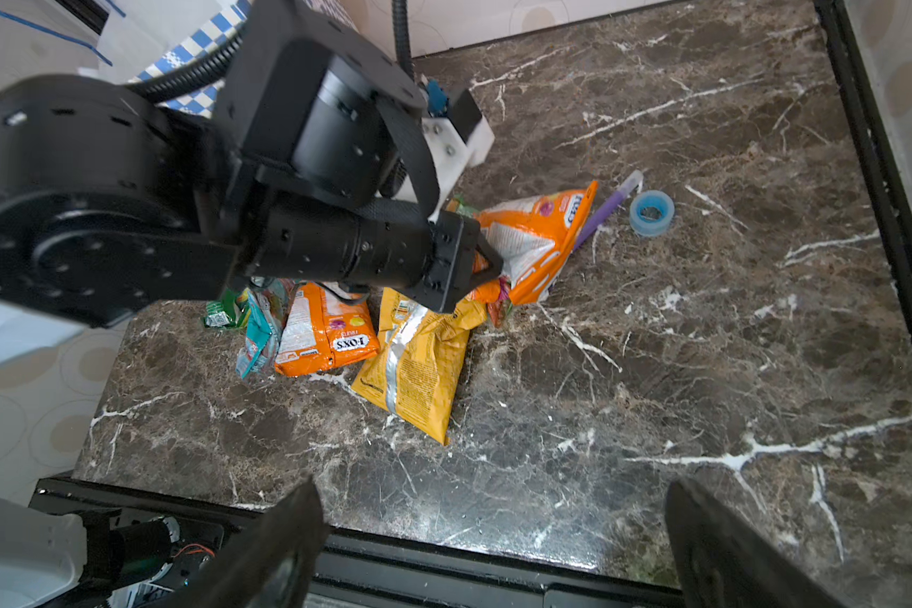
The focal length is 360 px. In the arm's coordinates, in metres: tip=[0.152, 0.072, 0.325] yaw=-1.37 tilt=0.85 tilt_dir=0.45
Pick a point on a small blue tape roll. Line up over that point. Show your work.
Small blue tape roll: pixel (651, 199)
Going straight down, the gripper lands at: (578, 454)
Error right in the image ≈ 0.107 m
Error up in the image ≈ 0.270 m
Image right, in the arm's axes = (cos(yaw), sin(yaw)) = (cos(-1.37), sin(-1.37)) = (0.199, -0.980)
Image up, in the arm's axes = (-sin(yaw), cos(yaw)) = (0.980, 0.199)
Move = error right * image right + error up * image up = 0.107 * (0.199, -0.980) + 0.270 * (0.980, 0.199) = (0.286, -0.051) m
Target = tip + move = (0.152, 0.072) + (0.286, -0.051) = (0.438, 0.021) m
Distance to move = sqrt(0.286^2 + (-0.051)^2) = 0.291 m
Lined up to begin with (within 0.02 m)? 0.291 >= 0.02, so no
